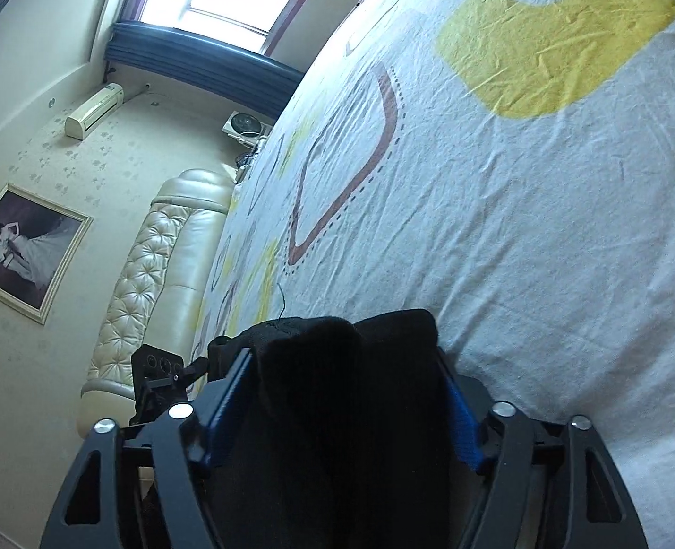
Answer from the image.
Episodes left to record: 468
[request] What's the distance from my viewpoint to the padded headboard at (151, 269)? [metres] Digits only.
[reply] 1.358
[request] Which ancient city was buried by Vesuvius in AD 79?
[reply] Pompeii was buried when Mount Vesuvius erupted in AD 79.
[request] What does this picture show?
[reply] It shows a gripper with black cloth between its fingers over a patterned bed sheet in a bedroom.
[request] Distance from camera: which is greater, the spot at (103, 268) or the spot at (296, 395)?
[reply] spot at (103, 268)
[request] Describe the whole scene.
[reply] A tilted view of a bedroom shows a bed with a pale sheet patterned in yellow and reddish-brown, next to a cream tufted headboard. A framed picture hangs on the patterned wall, and a blue curtain runs along a bright window. In the foreground, a dark two-fingered gripper is at a bundle of black fabric.
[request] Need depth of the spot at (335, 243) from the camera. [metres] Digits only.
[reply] 0.249
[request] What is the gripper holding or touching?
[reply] A piece of black fabric.
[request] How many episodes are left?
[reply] There are 468 episodes left to record.
